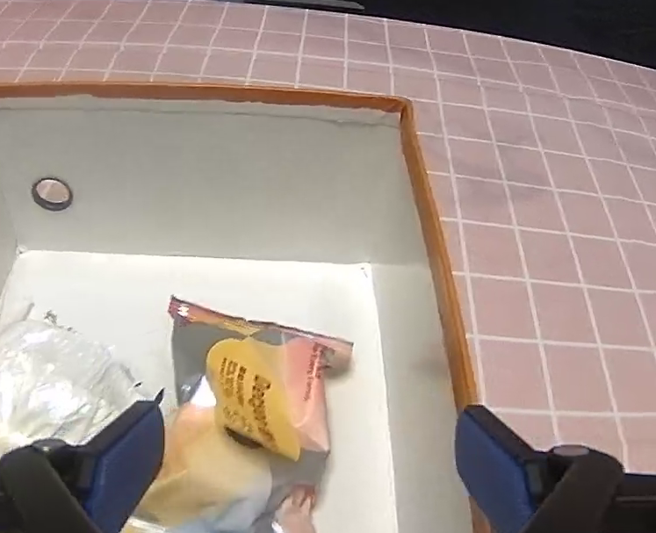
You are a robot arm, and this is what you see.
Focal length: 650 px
Tell me the distance from the viewpoint to the orange box at (433, 230). Use cm. -> Measured from the camera, the orange box at (433, 230) is 24.2 cm away.
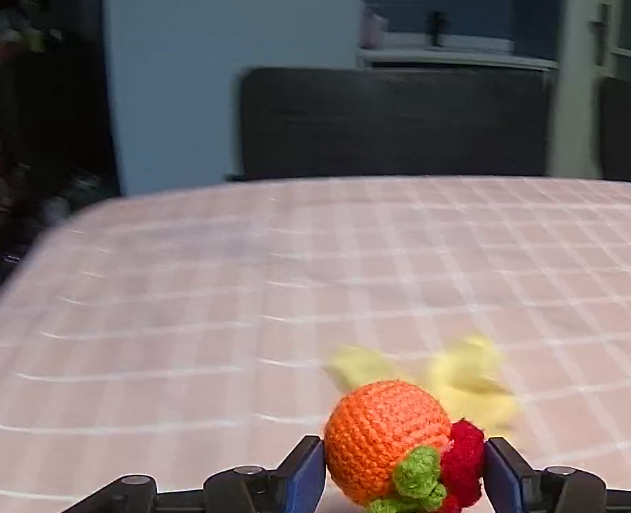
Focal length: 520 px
Tell me the distance from the viewpoint to the crumpled yellow cloth at (468, 380). Use cm. -> Measured from the camera, the crumpled yellow cloth at (468, 380) is 26.3 cm away.
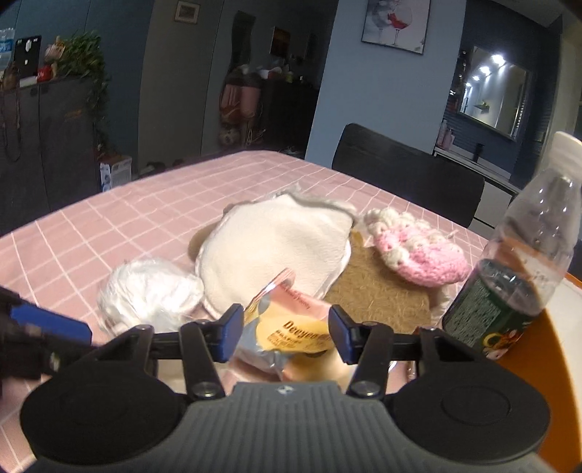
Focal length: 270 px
Tell me the distance from the viewpoint to the snack packet at (287, 327). Use cm. -> Measured from the camera, the snack packet at (287, 327) is 19.1 cm away.
